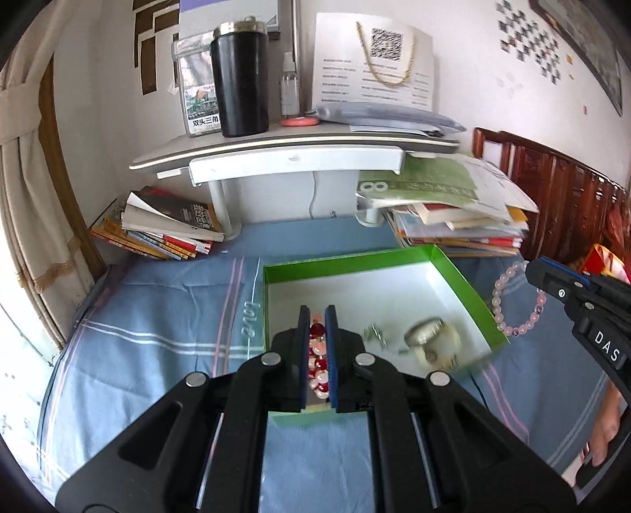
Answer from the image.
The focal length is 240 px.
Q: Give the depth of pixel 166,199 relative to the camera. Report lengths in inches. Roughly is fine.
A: 18
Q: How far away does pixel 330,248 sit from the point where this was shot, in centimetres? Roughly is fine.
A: 50
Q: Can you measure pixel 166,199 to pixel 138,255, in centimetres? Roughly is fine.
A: 15
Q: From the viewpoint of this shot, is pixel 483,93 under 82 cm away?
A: Yes
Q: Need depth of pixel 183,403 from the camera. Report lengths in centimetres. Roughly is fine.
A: 5
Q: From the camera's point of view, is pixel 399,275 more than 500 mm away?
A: No
